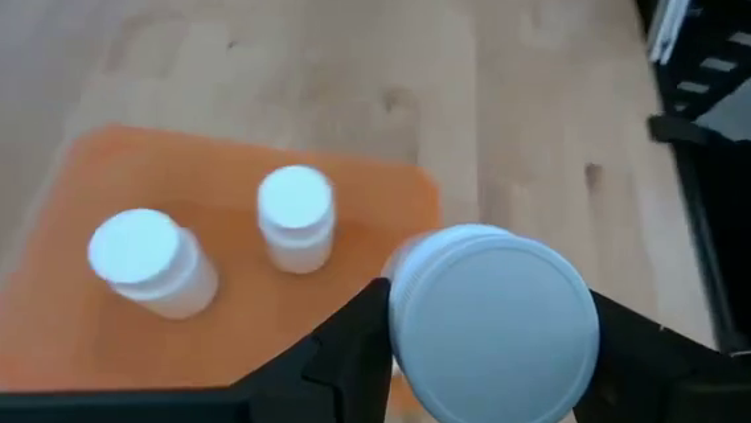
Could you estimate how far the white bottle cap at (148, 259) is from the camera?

18.3 centimetres

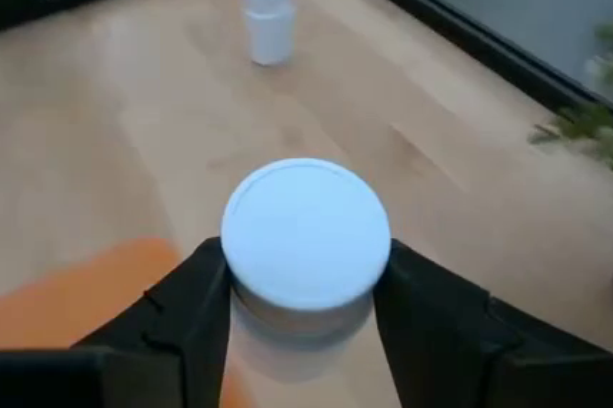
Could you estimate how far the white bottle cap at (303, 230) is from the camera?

9.6 centimetres

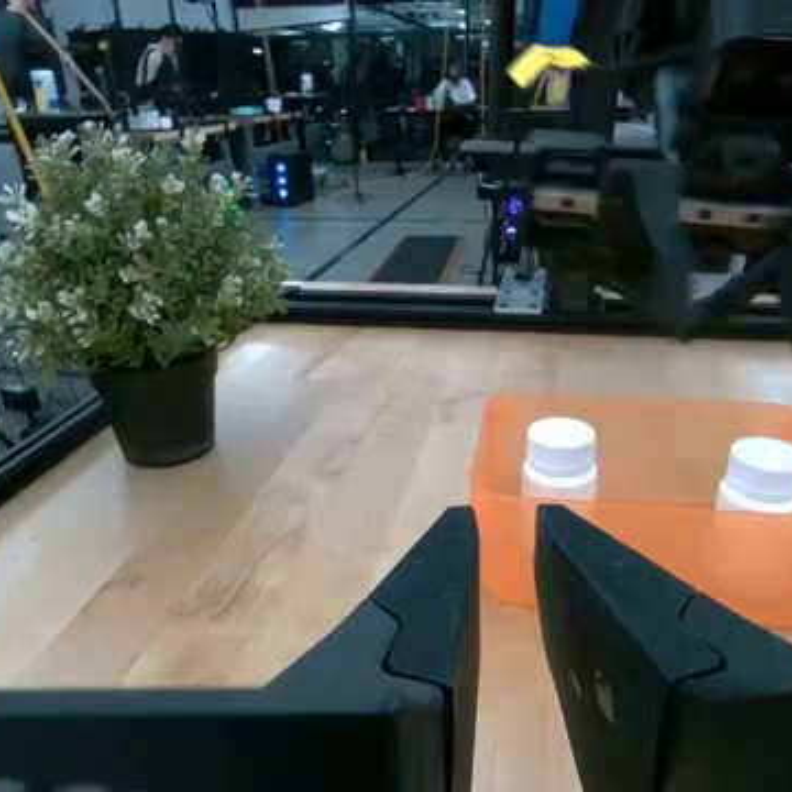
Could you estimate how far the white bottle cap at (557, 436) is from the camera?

36.4 centimetres

